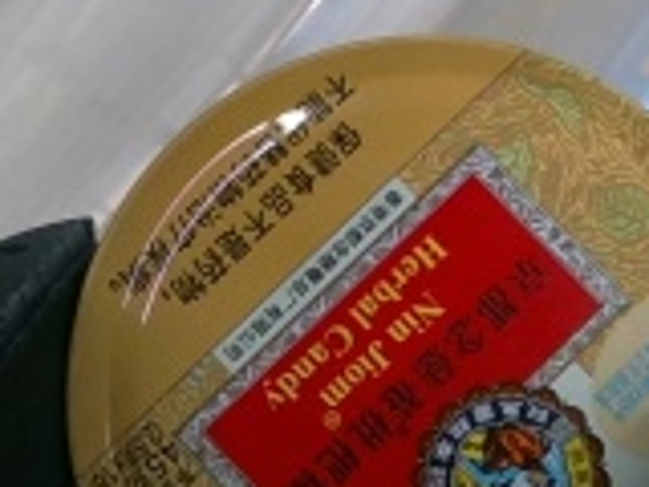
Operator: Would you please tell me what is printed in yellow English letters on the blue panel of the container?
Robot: The panel is actually red, and the yellow English letters on it read "Nin Jiom Herbal Candy".
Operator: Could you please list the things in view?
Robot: In view are a round container with printed packaging, a dark object at the left edge, and a pale greyish surface behind them.
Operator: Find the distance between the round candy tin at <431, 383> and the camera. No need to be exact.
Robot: Around 8 centimetres
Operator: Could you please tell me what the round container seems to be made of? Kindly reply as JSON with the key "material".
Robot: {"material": "metal"}
